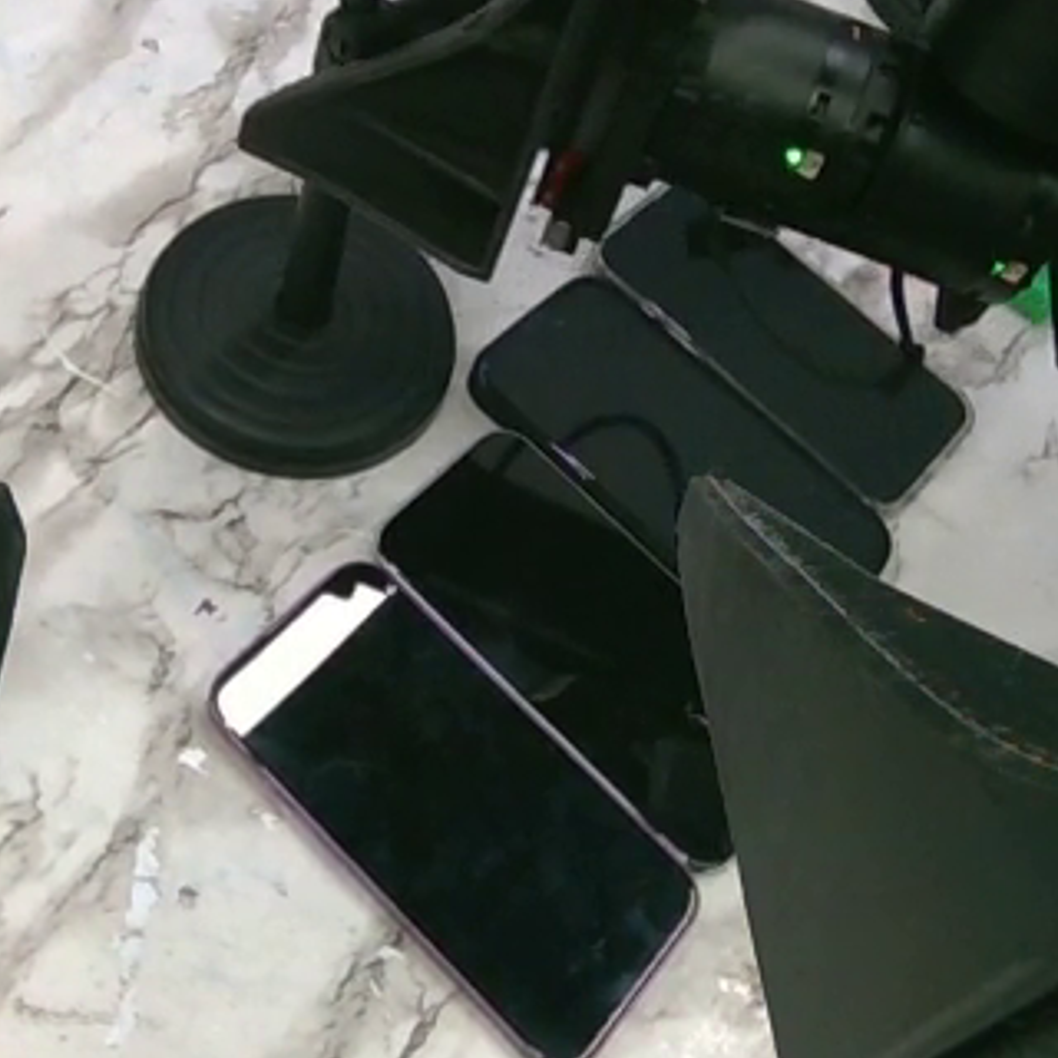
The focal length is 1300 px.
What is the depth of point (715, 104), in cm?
31.2
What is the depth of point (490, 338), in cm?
48.0
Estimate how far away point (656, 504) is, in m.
0.44
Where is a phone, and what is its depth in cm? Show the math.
Pixel: (517, 867)
Edges: (275, 628), (637, 991)
Apparent size = √((637 − 275)² + (991 − 628)²) = 513 px
True size ≈ 14.5 cm
Depth = focal length × true size ÷ apparent size = 1300 × 14.5 ÷ 513 = 36.7 cm
